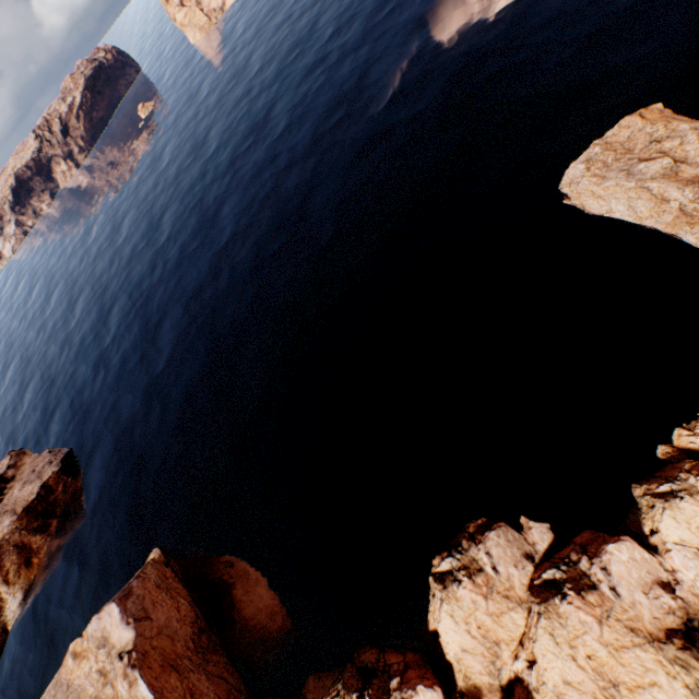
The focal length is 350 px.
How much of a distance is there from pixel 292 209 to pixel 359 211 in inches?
454

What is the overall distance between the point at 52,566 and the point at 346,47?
3233 inches

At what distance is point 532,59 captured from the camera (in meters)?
32.7

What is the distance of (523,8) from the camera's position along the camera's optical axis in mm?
35938

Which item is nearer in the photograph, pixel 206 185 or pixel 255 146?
pixel 255 146

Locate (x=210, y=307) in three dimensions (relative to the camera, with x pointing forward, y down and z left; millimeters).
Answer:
(46281, -5568, 18440)

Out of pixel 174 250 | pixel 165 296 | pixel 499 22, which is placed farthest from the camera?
pixel 174 250

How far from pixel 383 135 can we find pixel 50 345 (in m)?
79.2

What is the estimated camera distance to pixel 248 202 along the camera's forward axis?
5150 cm

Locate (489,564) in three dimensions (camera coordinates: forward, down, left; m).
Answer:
(18.83, 11.56, -7.56)

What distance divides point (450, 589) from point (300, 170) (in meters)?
48.1

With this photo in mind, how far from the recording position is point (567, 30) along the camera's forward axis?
3178cm

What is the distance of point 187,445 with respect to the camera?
38.2 metres

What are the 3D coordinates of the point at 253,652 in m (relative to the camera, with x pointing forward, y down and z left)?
(25.41, 22.03, 6.95)

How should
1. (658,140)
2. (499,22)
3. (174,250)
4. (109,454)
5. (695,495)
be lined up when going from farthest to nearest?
(174,250) → (109,454) → (499,22) → (658,140) → (695,495)

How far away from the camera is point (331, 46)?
186 ft

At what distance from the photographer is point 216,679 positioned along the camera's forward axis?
2342 centimetres

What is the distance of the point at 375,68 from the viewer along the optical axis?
46.9 meters

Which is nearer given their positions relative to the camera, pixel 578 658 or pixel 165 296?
pixel 578 658

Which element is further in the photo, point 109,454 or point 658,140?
point 109,454

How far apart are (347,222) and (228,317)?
1846 centimetres

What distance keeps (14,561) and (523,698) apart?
57997mm

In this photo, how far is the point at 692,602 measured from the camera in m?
14.1
